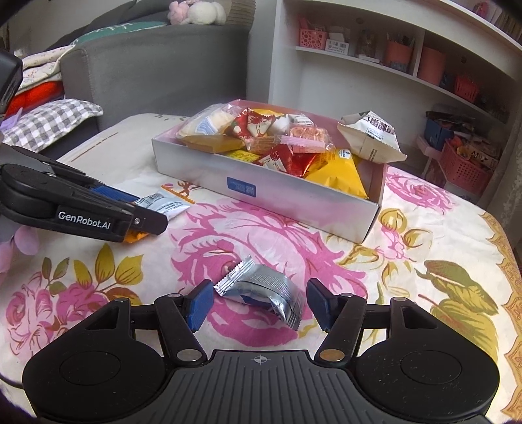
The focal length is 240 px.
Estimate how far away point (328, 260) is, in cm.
19.5
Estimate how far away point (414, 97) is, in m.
0.83
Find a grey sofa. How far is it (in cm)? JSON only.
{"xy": [153, 68], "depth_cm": 52.4}
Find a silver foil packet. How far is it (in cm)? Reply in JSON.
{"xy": [264, 293], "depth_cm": 14.6}
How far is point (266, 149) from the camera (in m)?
0.26
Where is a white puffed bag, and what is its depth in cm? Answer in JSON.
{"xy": [372, 137], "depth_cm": 21.5}
